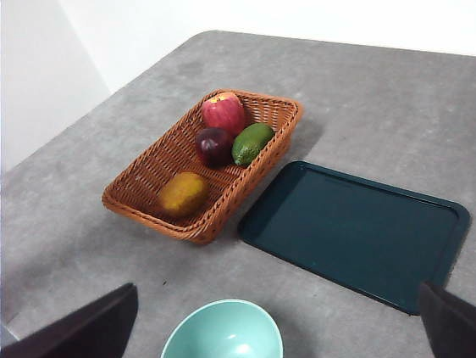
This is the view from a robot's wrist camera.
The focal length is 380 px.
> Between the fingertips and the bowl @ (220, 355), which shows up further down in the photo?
the bowl @ (220, 355)
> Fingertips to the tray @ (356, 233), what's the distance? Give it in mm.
372mm
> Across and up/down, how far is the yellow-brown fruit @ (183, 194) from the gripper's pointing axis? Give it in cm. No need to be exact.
left 13cm and down 11cm
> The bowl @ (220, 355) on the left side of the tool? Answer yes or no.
yes
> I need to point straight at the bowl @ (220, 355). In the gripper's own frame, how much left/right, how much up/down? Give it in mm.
left 61mm and down 227mm
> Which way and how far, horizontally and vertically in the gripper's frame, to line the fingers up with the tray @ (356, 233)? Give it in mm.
right 99mm and down 139mm
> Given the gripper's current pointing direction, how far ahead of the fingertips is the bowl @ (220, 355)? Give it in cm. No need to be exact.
22cm
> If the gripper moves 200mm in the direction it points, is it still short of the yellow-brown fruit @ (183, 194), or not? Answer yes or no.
yes
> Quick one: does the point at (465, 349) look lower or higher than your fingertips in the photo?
lower
